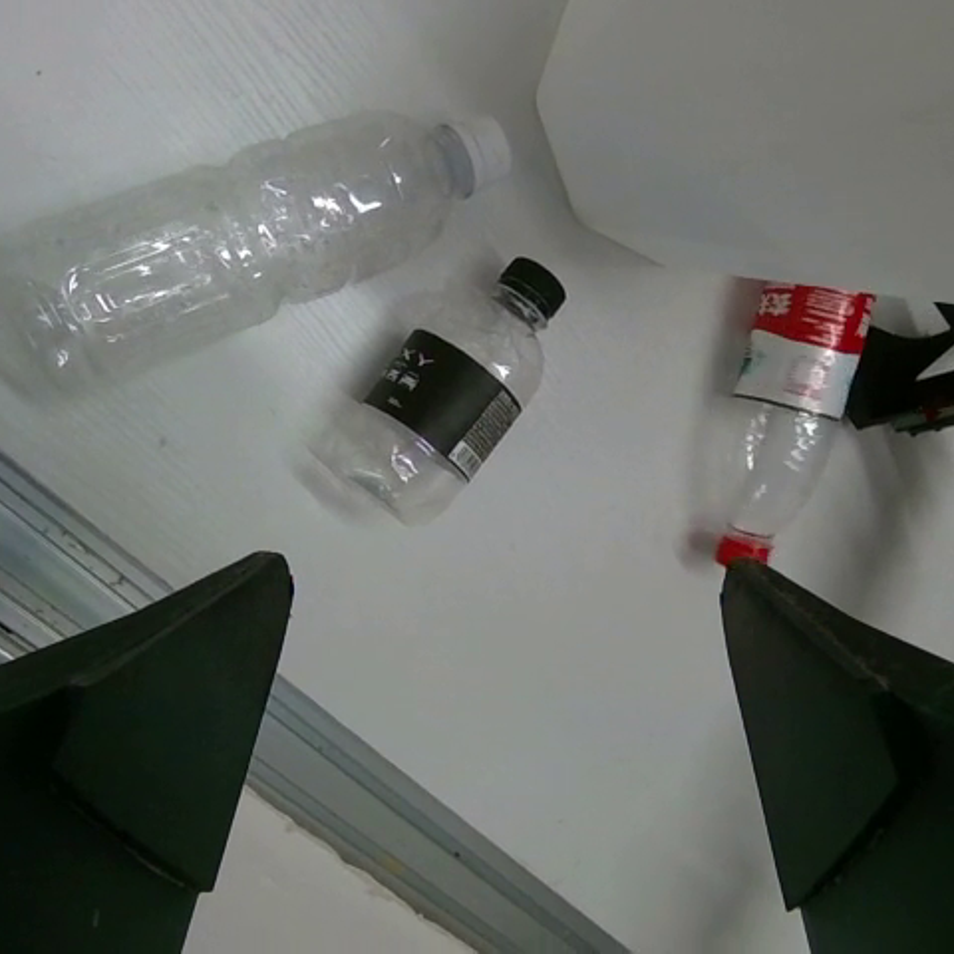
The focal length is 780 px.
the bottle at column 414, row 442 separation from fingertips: 19.8 centimetres.
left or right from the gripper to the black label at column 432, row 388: Left.
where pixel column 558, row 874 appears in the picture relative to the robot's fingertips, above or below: Below.
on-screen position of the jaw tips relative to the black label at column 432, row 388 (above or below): Below.
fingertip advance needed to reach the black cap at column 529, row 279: 22.5 centimetres.
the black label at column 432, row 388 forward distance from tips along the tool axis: 16.6 centimetres.
